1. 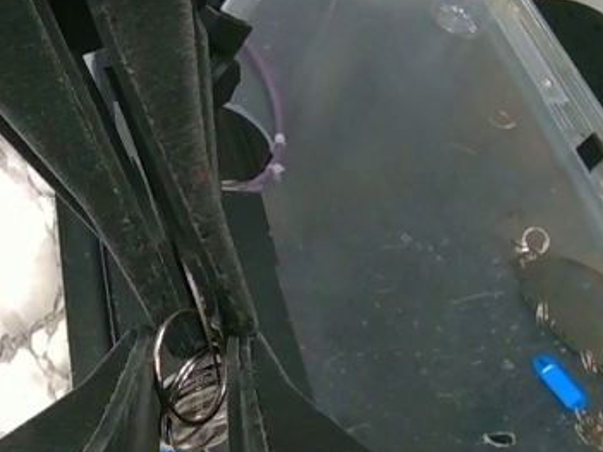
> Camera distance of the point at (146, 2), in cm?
10.5 cm, roughly.
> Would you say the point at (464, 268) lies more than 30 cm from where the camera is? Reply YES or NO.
YES.
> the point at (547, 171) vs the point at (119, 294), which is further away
It would be the point at (547, 171).
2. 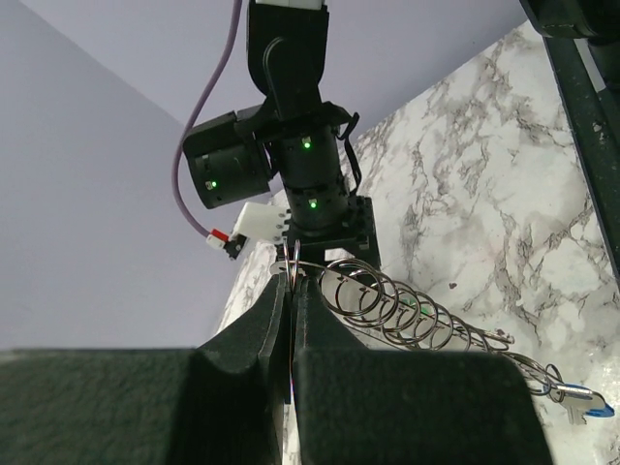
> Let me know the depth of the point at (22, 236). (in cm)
The camera is 64.5 cm from the point at (22, 236).
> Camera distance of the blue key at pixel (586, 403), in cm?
About 25.2 cm.
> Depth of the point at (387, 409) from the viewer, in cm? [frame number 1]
The point at (387, 409) sits about 46.0 cm away.
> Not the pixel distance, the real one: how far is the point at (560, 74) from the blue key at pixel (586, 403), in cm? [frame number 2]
About 39.6 cm.
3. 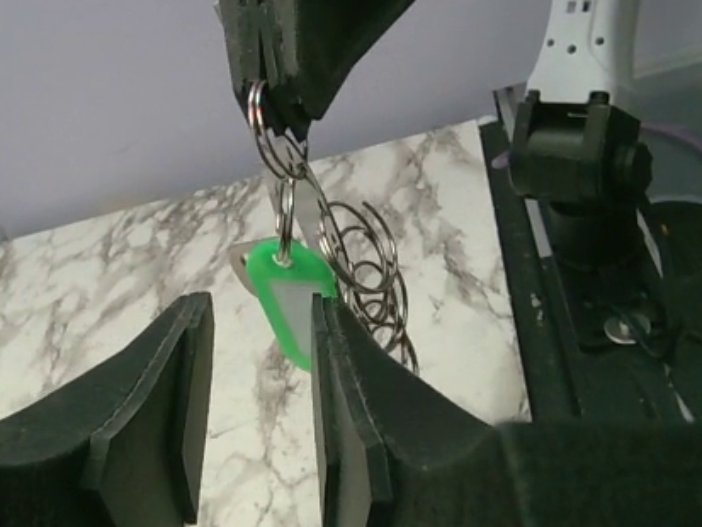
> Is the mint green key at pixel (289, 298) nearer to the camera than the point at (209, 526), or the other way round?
The mint green key at pixel (289, 298) is closer to the camera.
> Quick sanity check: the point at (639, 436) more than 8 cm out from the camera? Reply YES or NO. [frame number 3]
NO.
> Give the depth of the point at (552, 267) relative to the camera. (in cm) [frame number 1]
Maybe 61.9 cm.
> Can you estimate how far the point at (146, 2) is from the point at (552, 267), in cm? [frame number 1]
Close to 57.3 cm.
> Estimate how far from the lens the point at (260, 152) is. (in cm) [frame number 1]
The depth is 56.1 cm.
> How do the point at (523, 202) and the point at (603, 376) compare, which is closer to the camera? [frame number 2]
The point at (603, 376), I think.
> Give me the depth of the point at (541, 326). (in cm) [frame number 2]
It's 31.0 cm away.
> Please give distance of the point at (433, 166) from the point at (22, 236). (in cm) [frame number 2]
68.9 cm or so.
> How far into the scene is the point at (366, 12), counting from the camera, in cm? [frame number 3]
I'd estimate 17.7 cm.
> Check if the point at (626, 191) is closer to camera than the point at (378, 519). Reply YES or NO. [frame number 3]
NO.
